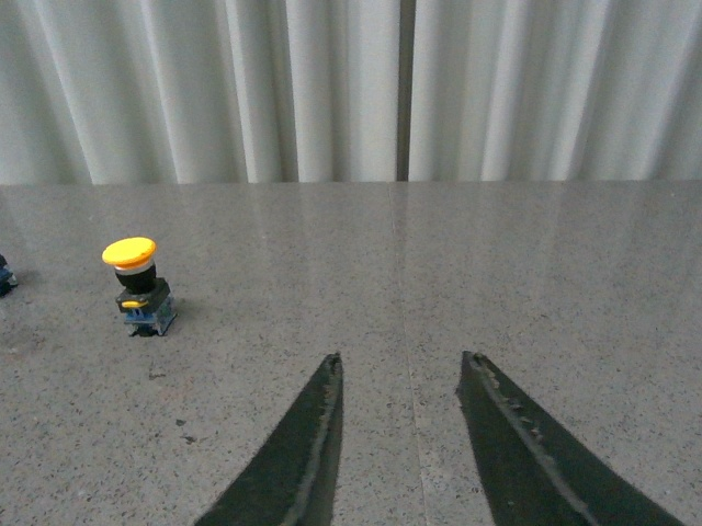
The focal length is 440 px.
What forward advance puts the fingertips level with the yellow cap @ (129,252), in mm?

around 219 mm

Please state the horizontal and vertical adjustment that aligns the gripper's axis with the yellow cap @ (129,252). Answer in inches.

left by 7.1 in, then down by 3.4 in

